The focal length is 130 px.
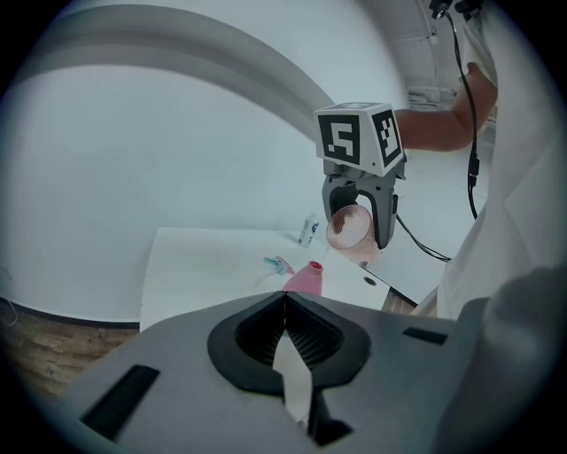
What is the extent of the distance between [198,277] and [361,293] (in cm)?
51.6

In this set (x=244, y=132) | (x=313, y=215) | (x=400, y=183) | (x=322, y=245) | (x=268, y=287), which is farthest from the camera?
(x=400, y=183)

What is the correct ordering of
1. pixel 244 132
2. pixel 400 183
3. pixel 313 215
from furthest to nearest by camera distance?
pixel 400 183, pixel 313 215, pixel 244 132

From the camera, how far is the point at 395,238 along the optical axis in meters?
1.942

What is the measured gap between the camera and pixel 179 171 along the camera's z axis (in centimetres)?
40.2

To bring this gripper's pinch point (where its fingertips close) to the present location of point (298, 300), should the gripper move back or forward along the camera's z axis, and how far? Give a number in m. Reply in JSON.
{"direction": "back", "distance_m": 0.019}

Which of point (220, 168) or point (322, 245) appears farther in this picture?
point (322, 245)

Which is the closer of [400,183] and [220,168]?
[220,168]

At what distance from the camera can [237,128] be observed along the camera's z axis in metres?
0.460

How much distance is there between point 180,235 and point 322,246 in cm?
68.9

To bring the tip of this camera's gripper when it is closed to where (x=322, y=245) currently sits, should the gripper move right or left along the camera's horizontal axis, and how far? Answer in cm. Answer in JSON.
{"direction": "right", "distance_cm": 20.7}

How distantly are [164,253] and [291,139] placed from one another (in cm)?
72.5

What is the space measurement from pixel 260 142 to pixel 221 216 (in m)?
0.382

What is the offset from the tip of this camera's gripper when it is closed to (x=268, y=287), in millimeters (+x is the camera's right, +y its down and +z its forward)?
(-50, 106, 219)

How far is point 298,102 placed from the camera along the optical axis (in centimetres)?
54.9

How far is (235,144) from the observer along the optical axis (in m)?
0.484

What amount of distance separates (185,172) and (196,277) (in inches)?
15.40

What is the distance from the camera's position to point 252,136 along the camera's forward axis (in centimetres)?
51.2

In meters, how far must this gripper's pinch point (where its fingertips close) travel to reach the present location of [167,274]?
0.312

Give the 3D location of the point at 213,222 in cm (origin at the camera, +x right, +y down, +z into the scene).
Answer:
(-31.8, -2.1, 55.9)

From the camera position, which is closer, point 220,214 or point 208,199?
point 208,199

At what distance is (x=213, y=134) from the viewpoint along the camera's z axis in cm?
41.8

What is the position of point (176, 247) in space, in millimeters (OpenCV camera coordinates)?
(-321, 63, 332)

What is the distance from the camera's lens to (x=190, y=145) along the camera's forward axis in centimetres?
38.8

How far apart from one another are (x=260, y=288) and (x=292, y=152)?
2.161 feet

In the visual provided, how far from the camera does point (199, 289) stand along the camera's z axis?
24.8cm

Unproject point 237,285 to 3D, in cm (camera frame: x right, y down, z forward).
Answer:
(-11.5, 14.3, 30.3)
